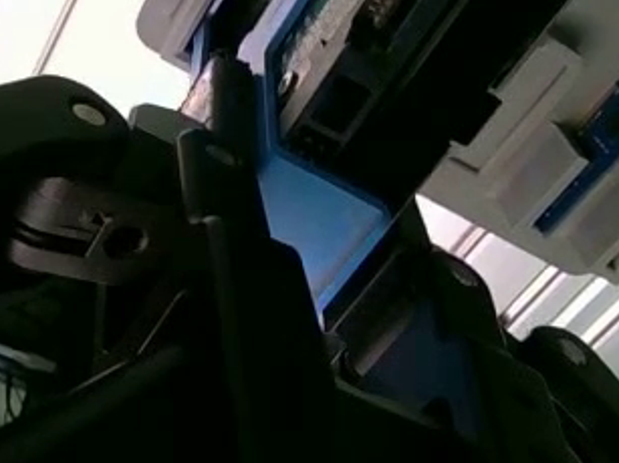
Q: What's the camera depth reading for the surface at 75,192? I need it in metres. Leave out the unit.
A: 0.105
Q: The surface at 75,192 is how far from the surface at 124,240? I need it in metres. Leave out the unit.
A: 0.012
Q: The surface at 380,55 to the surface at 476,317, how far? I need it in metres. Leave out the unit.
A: 0.042
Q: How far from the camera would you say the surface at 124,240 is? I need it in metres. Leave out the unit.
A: 0.114
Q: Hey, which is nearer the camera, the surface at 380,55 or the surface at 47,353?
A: surface at 380,55
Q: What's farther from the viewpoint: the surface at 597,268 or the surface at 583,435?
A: surface at 597,268
